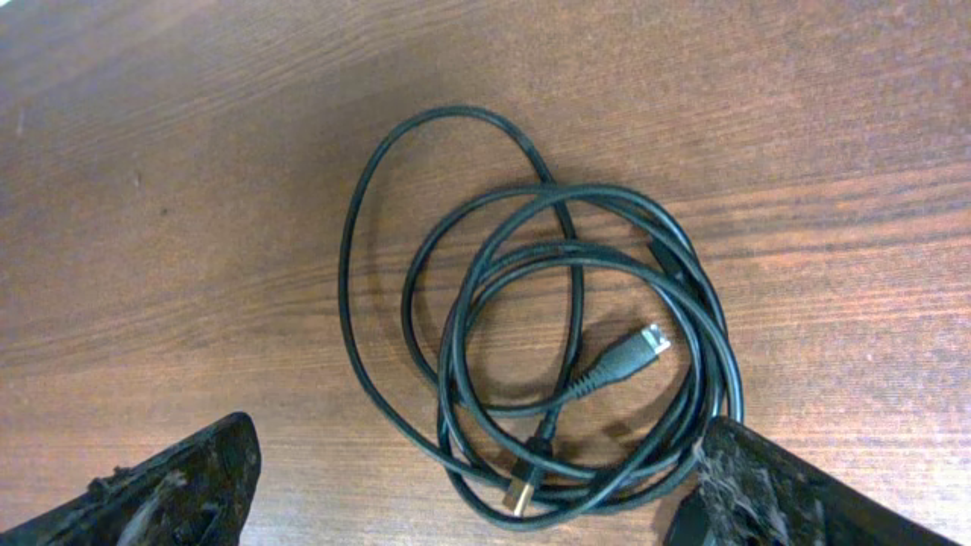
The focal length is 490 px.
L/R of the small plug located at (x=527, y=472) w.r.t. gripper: right
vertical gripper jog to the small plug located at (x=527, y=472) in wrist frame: down 9.3 centimeters
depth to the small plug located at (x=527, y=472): 20.8 centimeters
